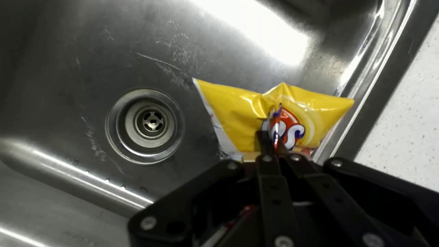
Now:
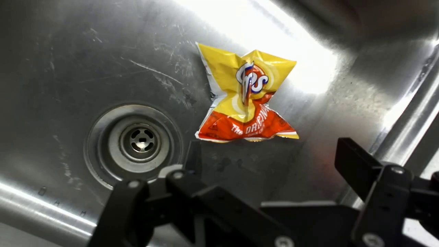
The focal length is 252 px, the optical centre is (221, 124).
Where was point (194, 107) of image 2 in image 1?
[191, 89]
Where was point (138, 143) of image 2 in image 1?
[149, 124]
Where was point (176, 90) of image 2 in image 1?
[175, 75]
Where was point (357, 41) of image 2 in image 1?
[324, 21]
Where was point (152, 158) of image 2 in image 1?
[161, 136]
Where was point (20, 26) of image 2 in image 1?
[53, 32]
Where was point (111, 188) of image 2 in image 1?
[128, 159]
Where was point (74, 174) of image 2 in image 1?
[99, 148]
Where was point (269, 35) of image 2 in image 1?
[249, 23]
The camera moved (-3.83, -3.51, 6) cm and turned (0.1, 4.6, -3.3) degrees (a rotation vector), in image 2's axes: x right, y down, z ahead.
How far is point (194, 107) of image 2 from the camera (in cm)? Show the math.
Same point in image 1: (191, 89)
Lens distortion: small
Without the rotation = (191, 89) rotated by (-0.1, -4.6, 3.3) degrees = (172, 87)
Shift in x = 172 - 194 = -22 px
Pixels from centre = 172 - 221 = -49 px
Depth = (focal length * move right - pixels from centre * move ahead) / shift = (252 * (-3.83) - (-49) * 6) / (-22) = (-965.16 - (-294)) / (-22) = -671.16 / (-22) = 30.5 cm
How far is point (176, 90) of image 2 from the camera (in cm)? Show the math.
Same point in image 1: (175, 75)
Lens distortion: small
Without the rotation = (175, 75) rotated by (-0.1, -4.6, 3.3) degrees = (157, 71)
Shift in x = 157 - 176 = -19 px
Pixels from centre = 157 - 221 = -64 px
Depth = (focal length * move right - pixels from centre * move ahead) / shift = (252 * (-3.83) - (-64) * 6) / (-19) = (-965.16 - (-384)) / (-19) = -581.16 / (-19) = 30.6 cm
